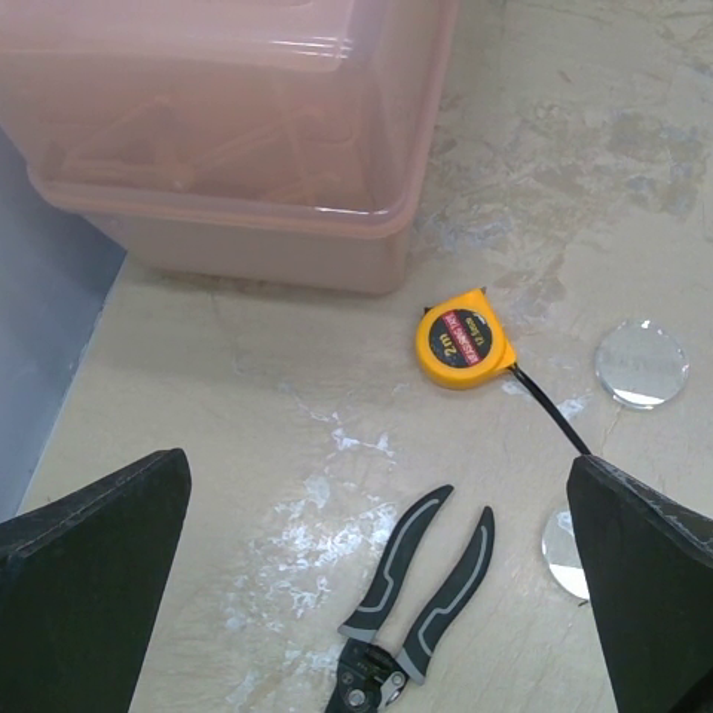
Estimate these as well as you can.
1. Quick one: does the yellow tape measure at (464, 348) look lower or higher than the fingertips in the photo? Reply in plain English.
The yellow tape measure at (464, 348) is higher in the photo.
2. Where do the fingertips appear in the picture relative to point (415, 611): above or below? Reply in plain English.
In the picture, the fingertips are above point (415, 611).
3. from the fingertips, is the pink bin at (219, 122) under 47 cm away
Yes
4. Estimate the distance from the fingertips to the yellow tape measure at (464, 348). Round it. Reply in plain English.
About 26 cm from the yellow tape measure at (464, 348).
